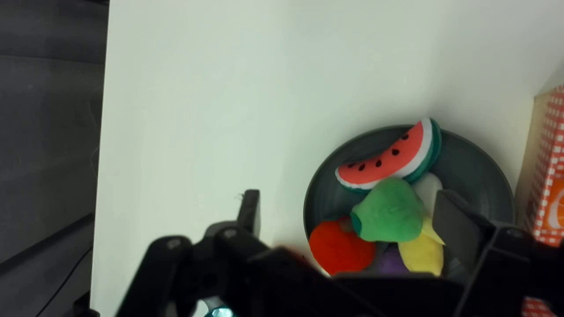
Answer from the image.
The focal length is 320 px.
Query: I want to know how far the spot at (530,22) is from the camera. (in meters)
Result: About 0.360 m
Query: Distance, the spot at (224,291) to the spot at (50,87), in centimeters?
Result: About 121.3 cm
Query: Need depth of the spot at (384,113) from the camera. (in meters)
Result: About 0.417 m
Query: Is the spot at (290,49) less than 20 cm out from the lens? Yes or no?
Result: No
